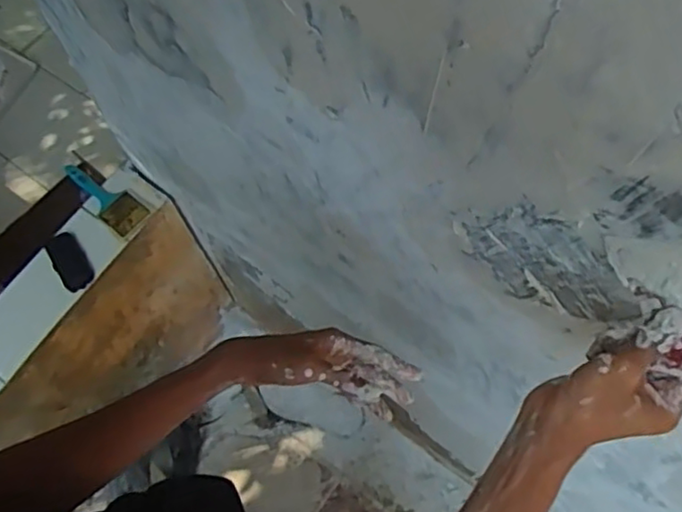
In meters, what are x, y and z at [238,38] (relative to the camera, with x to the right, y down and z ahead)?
(-0.094, -0.199, 0.602)

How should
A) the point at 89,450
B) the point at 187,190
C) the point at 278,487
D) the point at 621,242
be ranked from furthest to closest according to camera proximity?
the point at 278,487 → the point at 187,190 → the point at 89,450 → the point at 621,242

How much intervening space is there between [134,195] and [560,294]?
845 millimetres

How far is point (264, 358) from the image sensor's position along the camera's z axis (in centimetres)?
54.8

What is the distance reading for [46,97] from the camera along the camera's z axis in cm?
213.3

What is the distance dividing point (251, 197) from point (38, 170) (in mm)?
1350

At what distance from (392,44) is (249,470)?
131.8 centimetres

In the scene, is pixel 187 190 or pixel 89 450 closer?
pixel 89 450

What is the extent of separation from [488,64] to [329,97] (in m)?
0.194

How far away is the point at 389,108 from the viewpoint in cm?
52.6

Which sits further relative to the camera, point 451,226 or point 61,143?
point 61,143

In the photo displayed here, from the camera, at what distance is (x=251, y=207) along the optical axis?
3.267ft

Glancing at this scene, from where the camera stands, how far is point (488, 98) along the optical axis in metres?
0.440

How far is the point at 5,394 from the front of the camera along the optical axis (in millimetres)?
1100

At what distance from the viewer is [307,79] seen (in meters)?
0.581

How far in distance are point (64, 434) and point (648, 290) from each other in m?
0.455

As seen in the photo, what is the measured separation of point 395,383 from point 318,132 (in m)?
0.253

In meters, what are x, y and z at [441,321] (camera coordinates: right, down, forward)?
(0.129, 0.084, 0.842)

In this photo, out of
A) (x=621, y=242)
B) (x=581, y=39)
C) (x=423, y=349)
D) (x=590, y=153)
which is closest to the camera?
(x=581, y=39)

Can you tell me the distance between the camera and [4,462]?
19.77 inches

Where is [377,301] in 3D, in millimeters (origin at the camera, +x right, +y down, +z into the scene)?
(52, 65, 949)

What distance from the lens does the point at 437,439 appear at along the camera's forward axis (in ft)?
4.640

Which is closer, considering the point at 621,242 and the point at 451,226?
the point at 621,242
